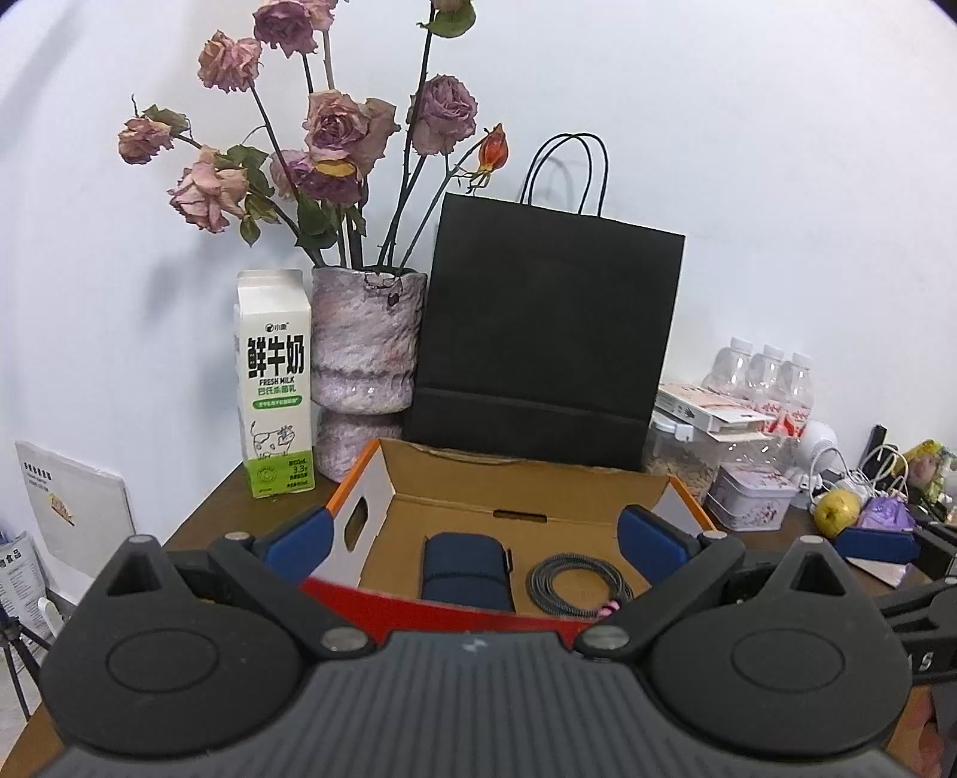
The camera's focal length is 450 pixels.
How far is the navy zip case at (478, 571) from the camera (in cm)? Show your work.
True size ≈ 7.2 cm
Edges: (422, 566), (510, 574)
Size in the image = √((510 - 422)² + (574 - 566)²) = 88 px
Depth = focal length · true size / size in the image = 450 · 7.2 / 88 = 36.8 cm
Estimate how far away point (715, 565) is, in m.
0.08
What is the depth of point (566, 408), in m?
0.46
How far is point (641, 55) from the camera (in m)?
0.43
